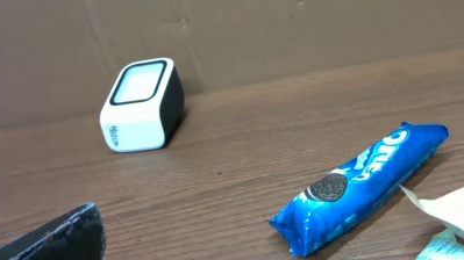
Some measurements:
Give your best guess for how wide the blue Oreo pack at 348,194 is. (in mm) No need to be exact. Reply in plain English.
Answer: Probably around 48 mm.
